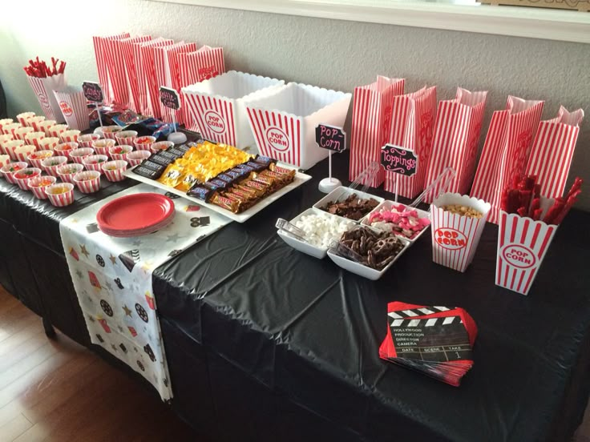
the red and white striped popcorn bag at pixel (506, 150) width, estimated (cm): 8.2
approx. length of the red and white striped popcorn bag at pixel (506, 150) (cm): 22.6
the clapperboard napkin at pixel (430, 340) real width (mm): 129
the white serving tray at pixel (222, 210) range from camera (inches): 48.9
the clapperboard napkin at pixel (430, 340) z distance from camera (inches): 37.3
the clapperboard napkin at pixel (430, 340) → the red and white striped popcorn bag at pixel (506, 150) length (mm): 416
